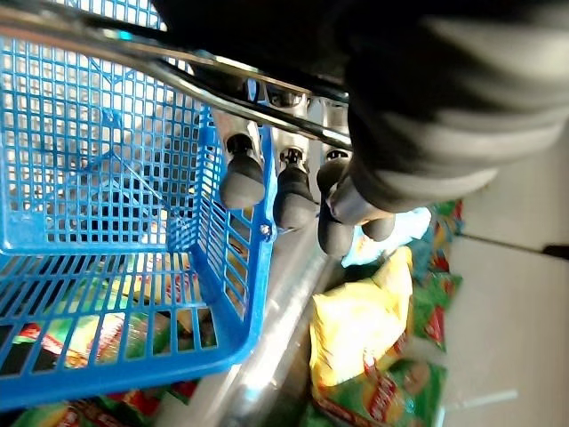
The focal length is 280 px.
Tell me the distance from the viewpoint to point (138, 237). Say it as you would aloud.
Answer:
thirty-eight centimetres
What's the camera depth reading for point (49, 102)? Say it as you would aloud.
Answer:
thirty centimetres
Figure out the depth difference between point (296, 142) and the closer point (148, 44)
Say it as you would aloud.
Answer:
six centimetres
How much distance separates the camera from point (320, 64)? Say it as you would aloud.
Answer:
seven centimetres
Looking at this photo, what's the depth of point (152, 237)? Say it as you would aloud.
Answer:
thirty-nine centimetres
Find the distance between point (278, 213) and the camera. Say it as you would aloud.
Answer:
twelve centimetres
